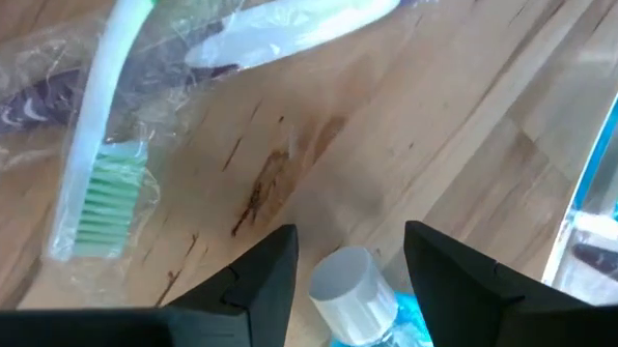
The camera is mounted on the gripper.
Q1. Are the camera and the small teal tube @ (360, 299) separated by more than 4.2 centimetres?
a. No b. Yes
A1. b

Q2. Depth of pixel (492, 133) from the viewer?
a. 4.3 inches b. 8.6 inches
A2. a

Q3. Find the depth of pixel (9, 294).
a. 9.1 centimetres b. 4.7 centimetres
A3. a

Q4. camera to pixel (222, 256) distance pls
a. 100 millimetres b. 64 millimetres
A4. a

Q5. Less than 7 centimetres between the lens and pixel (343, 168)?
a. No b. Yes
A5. a

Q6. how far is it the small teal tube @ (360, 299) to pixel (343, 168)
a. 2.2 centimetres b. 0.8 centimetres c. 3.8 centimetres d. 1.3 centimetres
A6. c

